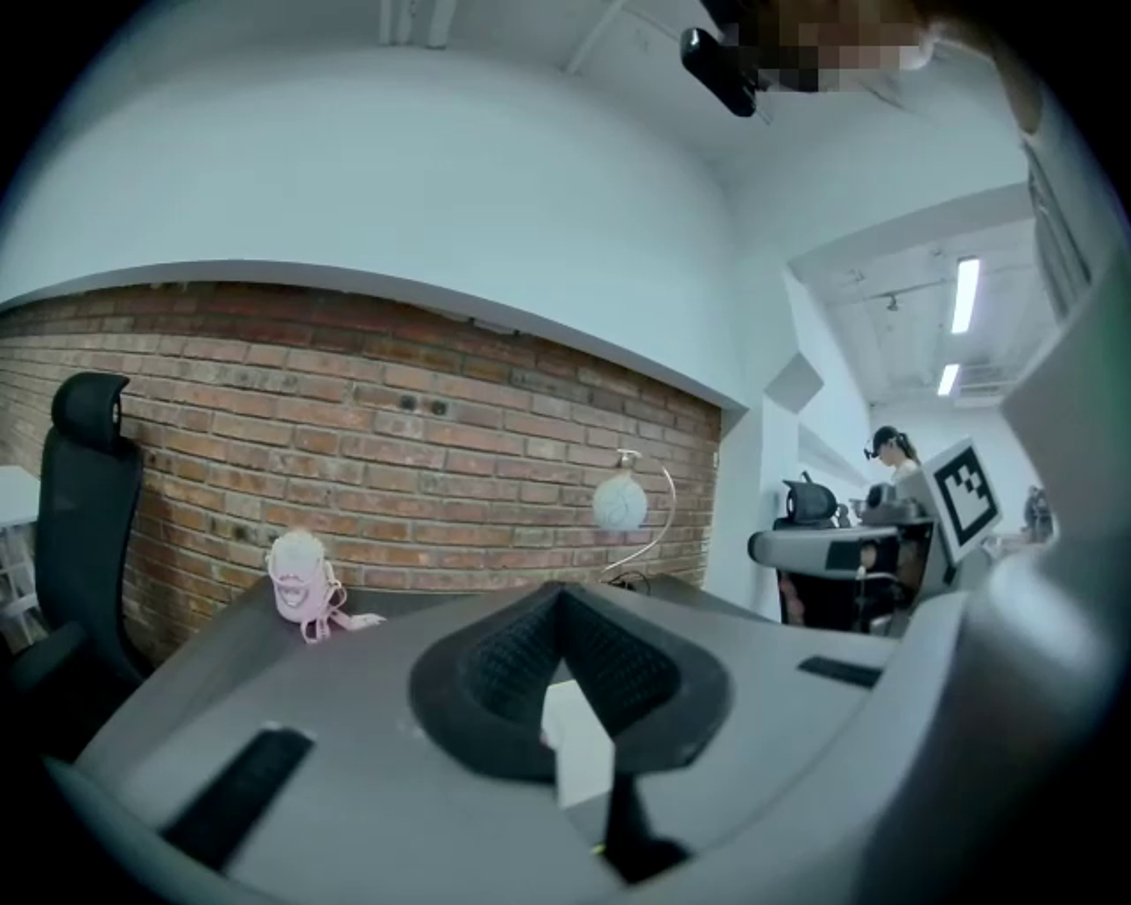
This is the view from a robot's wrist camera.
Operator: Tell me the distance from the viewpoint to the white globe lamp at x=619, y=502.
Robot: 573 mm
